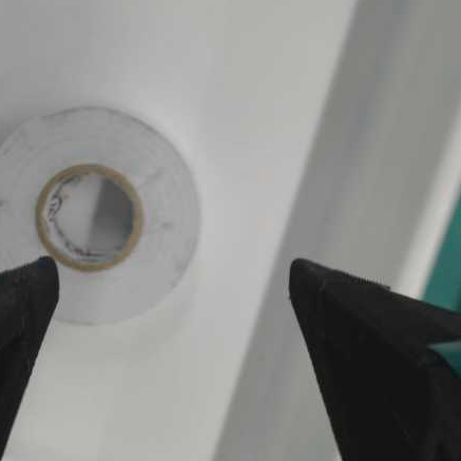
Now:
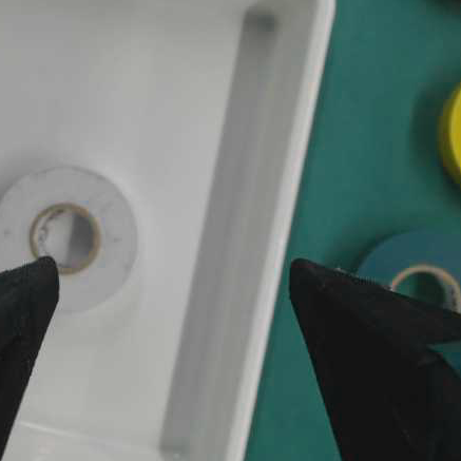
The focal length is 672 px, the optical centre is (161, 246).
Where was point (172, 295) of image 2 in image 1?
[240, 299]
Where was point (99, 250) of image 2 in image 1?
[141, 236]
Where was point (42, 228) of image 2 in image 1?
[55, 197]
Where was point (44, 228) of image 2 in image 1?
[58, 196]
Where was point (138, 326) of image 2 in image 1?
[190, 341]
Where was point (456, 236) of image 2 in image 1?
out of view
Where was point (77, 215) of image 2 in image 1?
[107, 180]
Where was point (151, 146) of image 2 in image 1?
[219, 78]
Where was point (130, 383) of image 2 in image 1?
[175, 417]
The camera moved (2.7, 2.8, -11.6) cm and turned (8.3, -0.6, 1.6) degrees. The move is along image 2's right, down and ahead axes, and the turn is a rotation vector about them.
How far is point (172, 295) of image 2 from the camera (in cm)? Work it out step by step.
Same point in image 1: (240, 299)
Lens distortion: small
Corrected for the turn = (240, 299) rotated by (-8.3, 0.6, -1.6) degrees = (252, 397)
Disparity in y = 397 - 295 = 102 px
Pixels from centre = 397 - 246 = 151 px
Depth = (focal length × move down - pixels from centre × move ahead) / disparity = (672 × 2.8 - 151 × (-11.6)) / 102 = (1881.6 - (-1751.6)) / 102 = 3633.2 / 102 = 35.6 cm
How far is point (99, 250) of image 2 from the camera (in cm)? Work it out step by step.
Same point in image 1: (141, 236)
Lens distortion: small
Corrected for the turn = (141, 236) rotated by (-8.3, 0.6, -1.6) degrees = (149, 334)
Disparity in y = 334 - 250 = 84 px
Pixels from centre = 334 - 246 = 88 px
Depth = (focal length × move down - pixels from centre × move ahead) / disparity = (672 × 2.8 - 88 × (-11.6)) / 84 = (1881.6 - (-1020.8)) / 84 = 2902.4 / 84 = 34.6 cm
